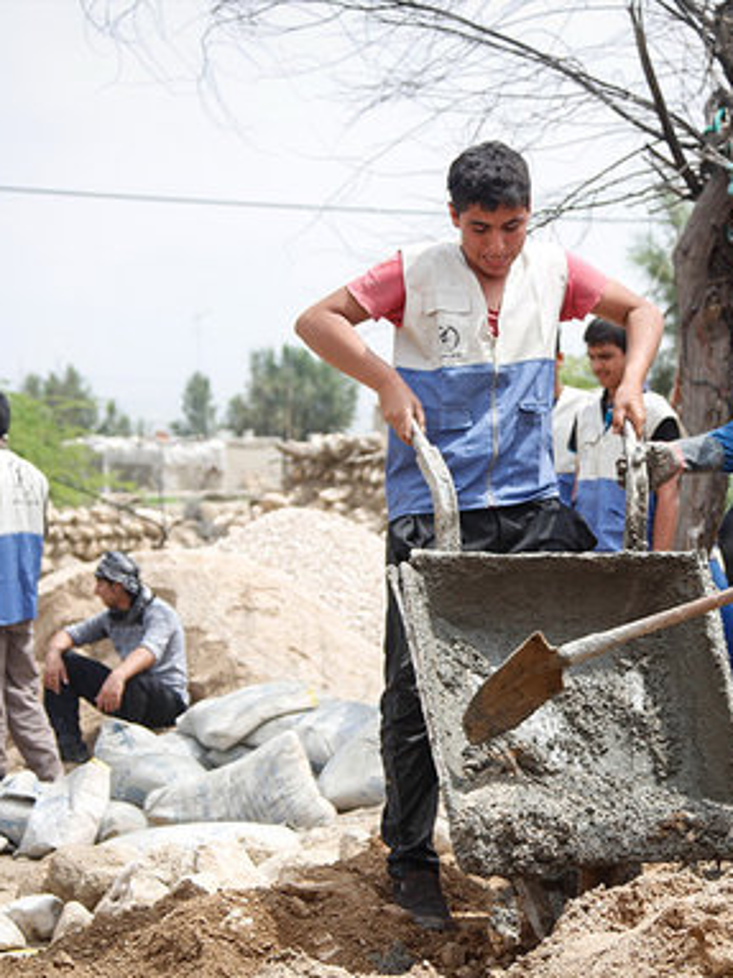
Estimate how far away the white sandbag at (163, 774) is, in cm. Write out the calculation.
Edges: (112, 799), (189, 756)
Real span ≈ 37.2 cm
Span in the image = √((189 - 112)² + (799 - 756)²) = 88 px
Focal length ≈ 1440 px
Depth = focal length · real span / span in the image = 1440 · 37.2 / 88 = 608.7 cm
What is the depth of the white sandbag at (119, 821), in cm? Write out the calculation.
Edges: (100, 824), (148, 824)
Real span ≈ 18.9 cm
Span in the image = 148 - 100 = 48 px
Depth = focal length · real span / span in the image = 1440 · 18.9 / 48 = 567.0 cm
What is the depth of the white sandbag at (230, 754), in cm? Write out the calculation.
Edges: (202, 758), (258, 745)
Real span ≈ 26.2 cm
Span in the image = √((258 - 202)² + (758 - 745)²) = 57 px
Depth = focal length · real span / span in the image = 1440 · 26.2 / 57 = 661.9 cm
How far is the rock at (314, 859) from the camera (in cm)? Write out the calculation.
Edges: (260, 874), (367, 831)
Real span ≈ 35.7 cm
Span in the image = √((367 - 260)² + (874 - 831)²) = 115 px
Depth = focal length · real span / span in the image = 1440 · 35.7 / 115 = 447.0 cm
